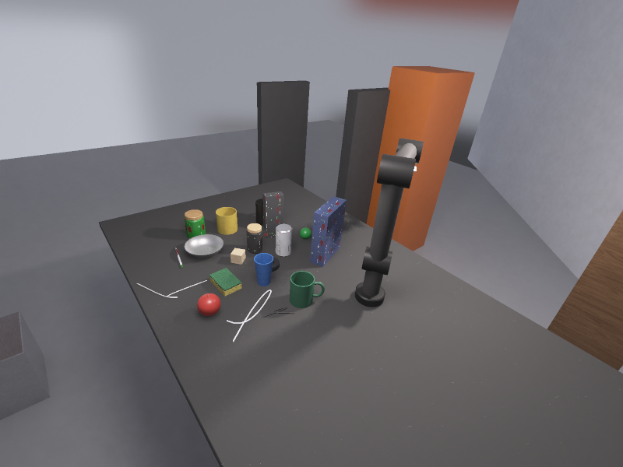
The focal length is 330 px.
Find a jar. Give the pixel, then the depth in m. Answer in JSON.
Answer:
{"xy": [194, 223], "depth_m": 1.362}

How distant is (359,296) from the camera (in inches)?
44.64

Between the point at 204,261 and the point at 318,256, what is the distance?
448 mm

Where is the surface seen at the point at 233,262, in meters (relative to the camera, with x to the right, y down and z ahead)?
(-0.306, 0.114, 1.289)

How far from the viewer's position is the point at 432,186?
2.654m

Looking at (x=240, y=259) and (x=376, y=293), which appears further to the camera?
(x=240, y=259)

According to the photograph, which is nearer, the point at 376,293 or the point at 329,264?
the point at 376,293

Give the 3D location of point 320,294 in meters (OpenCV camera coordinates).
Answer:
(0.031, 0.208, 1.124)

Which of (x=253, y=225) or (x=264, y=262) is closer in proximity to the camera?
(x=264, y=262)

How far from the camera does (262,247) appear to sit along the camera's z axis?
1360 millimetres

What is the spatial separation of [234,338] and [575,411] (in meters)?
0.938

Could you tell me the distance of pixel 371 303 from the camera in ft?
3.675

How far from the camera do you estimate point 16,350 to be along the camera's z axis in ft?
4.790

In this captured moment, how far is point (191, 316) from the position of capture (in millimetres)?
1045

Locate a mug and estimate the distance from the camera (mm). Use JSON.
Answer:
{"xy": [227, 222], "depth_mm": 1431}

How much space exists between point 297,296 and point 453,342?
0.512m

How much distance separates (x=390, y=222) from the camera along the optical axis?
3.116ft

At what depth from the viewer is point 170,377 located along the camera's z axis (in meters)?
1.770

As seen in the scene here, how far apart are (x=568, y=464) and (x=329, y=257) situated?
89.2 centimetres

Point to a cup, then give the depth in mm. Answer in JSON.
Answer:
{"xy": [263, 268], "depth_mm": 1136}
